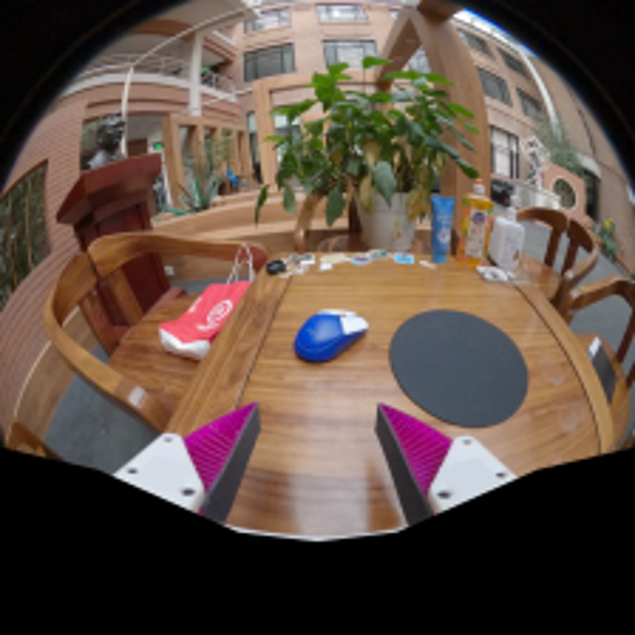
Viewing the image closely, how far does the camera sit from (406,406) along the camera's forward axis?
0.245 m

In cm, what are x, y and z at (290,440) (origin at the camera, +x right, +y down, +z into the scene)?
(-2.7, 12.3, 22.4)

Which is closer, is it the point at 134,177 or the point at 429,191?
the point at 429,191

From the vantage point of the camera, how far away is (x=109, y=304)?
1.155 metres

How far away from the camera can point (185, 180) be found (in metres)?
4.304

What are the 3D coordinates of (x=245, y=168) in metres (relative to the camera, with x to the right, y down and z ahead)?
(-2.049, -4.178, 5.882)

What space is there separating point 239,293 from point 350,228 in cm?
83.0

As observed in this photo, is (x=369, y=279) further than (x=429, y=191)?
No

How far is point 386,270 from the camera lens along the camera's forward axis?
0.512 m

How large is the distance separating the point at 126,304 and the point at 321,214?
145.1 cm

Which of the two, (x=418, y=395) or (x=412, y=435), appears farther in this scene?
(x=418, y=395)

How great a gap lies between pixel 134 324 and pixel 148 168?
1.034 metres

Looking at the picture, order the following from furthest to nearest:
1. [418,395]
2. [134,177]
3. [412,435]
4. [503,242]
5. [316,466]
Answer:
[134,177], [503,242], [418,395], [316,466], [412,435]

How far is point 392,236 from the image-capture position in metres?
0.933

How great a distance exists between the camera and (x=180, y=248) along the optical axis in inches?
30.40

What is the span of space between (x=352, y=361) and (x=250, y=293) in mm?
258

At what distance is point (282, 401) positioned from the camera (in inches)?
10.47

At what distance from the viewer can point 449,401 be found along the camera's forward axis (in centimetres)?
23.8

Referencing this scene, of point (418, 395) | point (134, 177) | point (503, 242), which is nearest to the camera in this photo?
point (418, 395)

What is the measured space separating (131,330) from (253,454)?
2.619 feet

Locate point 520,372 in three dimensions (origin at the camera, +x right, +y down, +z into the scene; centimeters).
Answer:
(27.9, 7.7, 24.7)

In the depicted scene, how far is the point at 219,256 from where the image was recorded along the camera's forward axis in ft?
2.549

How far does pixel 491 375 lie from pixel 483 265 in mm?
390
